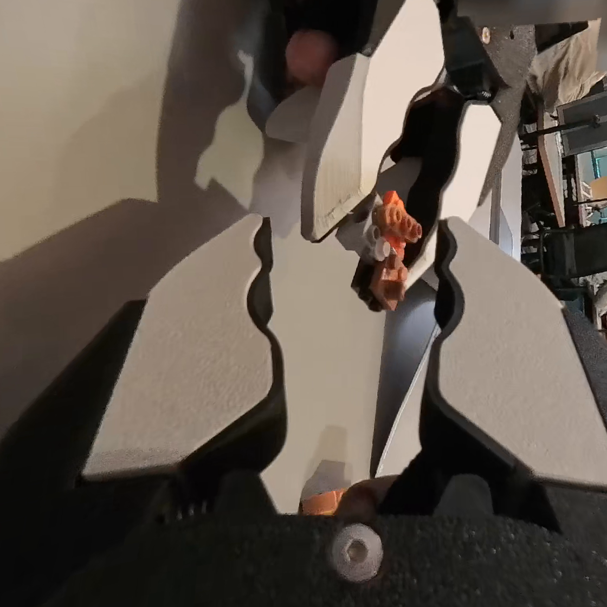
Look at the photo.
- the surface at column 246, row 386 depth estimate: 7.8cm
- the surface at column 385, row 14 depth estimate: 12.0cm
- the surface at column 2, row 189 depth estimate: 13.4cm
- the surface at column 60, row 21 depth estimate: 14.4cm
